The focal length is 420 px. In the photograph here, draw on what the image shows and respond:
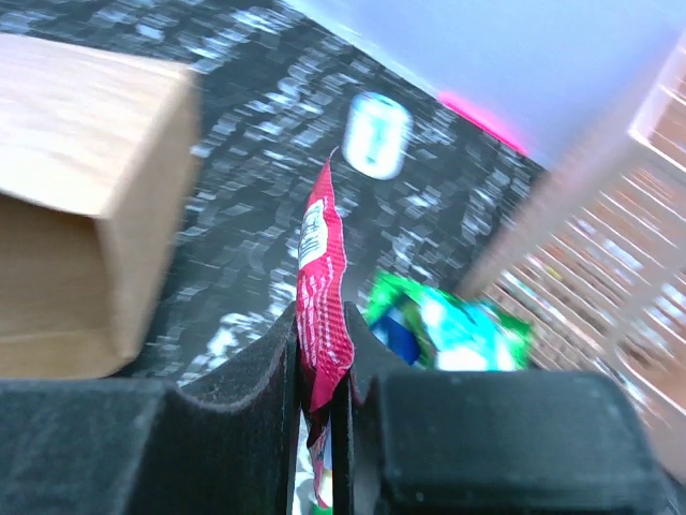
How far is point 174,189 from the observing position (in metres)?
0.367

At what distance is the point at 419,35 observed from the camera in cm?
66.1

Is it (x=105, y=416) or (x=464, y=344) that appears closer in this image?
(x=105, y=416)

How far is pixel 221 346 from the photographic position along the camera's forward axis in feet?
1.389

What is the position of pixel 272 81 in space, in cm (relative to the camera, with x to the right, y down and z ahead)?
(-10.5, -26.6, 62.0)

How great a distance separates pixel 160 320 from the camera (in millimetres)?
421

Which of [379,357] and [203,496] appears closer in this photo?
[203,496]

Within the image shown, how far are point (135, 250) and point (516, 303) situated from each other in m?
0.375

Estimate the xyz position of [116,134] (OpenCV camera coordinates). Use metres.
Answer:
(-0.155, -0.086, 0.285)

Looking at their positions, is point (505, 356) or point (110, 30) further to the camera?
point (110, 30)

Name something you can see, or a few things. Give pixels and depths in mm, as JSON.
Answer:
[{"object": "red packet", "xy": [322, 279], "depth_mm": 109}]

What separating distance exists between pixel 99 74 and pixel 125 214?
16.1cm

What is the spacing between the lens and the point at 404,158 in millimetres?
608

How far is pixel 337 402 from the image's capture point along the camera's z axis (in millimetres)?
102

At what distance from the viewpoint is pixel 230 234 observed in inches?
19.09

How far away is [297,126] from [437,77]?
266mm

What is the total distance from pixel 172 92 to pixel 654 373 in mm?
604

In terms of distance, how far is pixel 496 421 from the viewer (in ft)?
0.105
